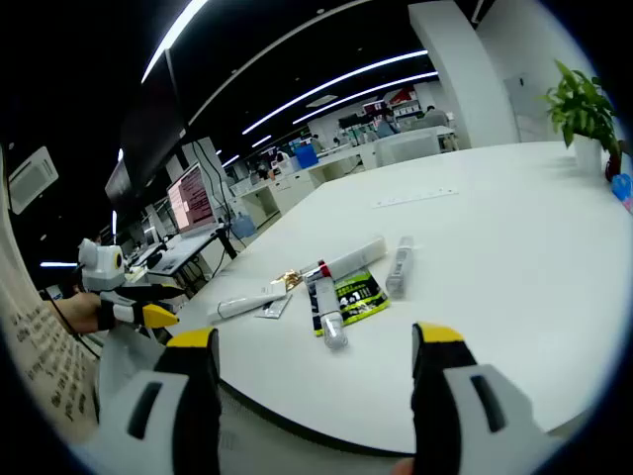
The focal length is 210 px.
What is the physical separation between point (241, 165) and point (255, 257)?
5.430 meters

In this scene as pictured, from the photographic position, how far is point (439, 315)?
0.699ft

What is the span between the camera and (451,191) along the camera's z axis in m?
0.482

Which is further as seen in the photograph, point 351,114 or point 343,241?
point 351,114

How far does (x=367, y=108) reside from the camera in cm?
424.3

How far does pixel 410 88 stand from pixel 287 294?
678.6 cm

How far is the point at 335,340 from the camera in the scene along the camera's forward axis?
23.5cm

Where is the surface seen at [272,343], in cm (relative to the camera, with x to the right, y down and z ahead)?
(-6.6, 16.7, 28.9)

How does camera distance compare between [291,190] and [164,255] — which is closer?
[164,255]

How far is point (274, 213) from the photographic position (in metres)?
4.243

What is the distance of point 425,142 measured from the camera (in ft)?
3.291

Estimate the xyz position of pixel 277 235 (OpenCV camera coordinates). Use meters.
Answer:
(-0.135, -0.006, 0.749)

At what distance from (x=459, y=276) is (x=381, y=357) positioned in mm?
164

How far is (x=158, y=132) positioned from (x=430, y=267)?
2.617 feet

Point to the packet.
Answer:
[353, 294]

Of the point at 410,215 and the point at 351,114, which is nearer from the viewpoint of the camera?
the point at 410,215

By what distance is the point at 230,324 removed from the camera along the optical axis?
0.372 m

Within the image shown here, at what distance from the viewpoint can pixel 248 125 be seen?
16.007 ft
